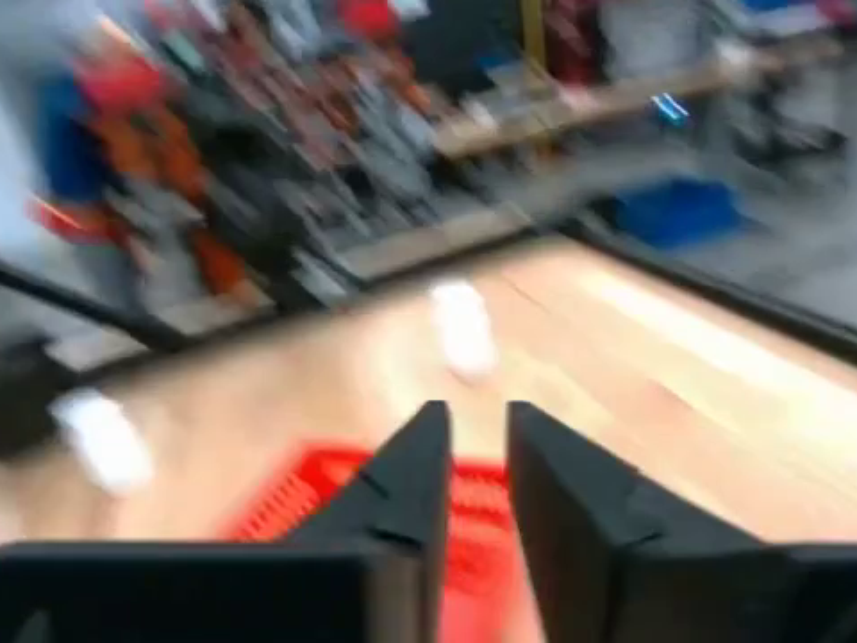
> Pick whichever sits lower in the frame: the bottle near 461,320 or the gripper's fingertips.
The gripper's fingertips
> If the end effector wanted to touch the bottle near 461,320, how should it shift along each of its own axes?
2.6cm to the right, 11.1cm down and 35.7cm forward
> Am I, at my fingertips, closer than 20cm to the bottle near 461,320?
No
